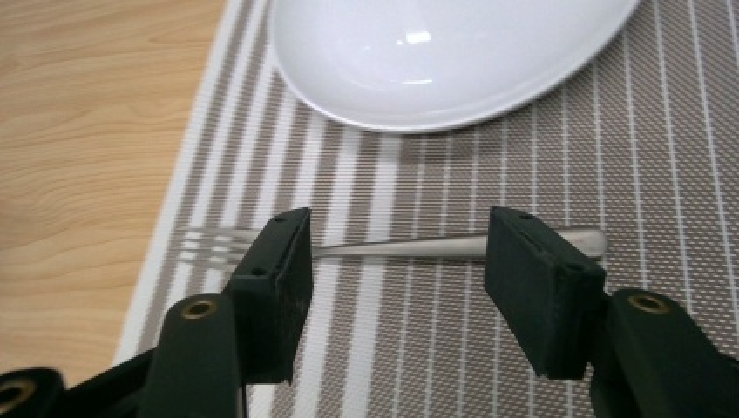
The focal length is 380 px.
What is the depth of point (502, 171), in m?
0.173
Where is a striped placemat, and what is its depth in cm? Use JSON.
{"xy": [663, 216], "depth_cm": 14.6}
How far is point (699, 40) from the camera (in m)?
0.163
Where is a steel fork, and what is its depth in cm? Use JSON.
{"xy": [436, 244], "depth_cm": 16.9}
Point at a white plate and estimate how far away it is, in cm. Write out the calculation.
Location: (436, 53)
Endpoints: (277, 67), (581, 67)
Apparent size = 581 - 277 = 304 px
Actual size ≈ 15.3 cm
Distance from the camera = focal length · actual size / apparent size = 380 · 15.3 / 304 = 19.1 cm
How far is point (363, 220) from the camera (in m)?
0.187
